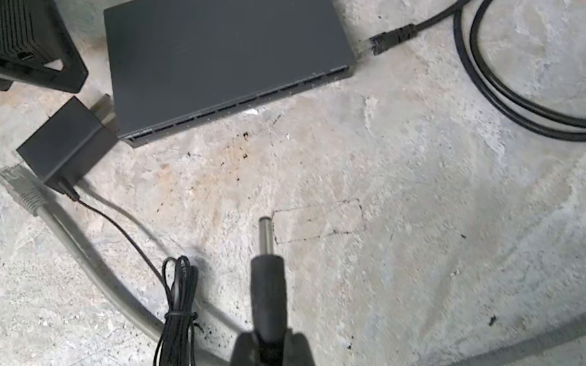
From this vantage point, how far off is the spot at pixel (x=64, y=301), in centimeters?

About 26.7 cm.

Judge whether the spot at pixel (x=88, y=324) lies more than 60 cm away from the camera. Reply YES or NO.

NO

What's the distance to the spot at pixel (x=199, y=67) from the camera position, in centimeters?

The camera is 28.0 cm from the spot at pixel (x=199, y=67).

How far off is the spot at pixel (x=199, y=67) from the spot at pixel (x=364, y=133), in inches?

Somewhere around 4.6 in.

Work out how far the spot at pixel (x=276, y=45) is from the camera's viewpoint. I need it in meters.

It's about 0.279 m away.

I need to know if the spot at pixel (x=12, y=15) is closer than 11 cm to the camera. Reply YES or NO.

NO

